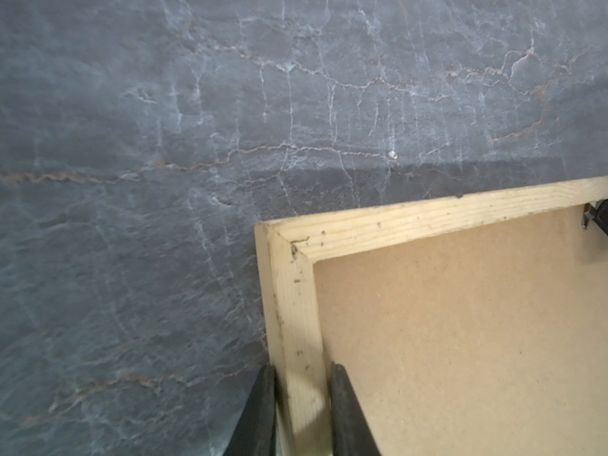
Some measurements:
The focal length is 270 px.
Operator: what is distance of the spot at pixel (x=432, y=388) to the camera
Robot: 11.6 centimetres.
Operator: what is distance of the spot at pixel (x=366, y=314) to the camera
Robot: 10.6 centimetres.
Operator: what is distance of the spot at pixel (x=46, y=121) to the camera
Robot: 7.9 centimetres.
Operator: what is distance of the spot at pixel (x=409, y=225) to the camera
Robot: 9.6 centimetres.
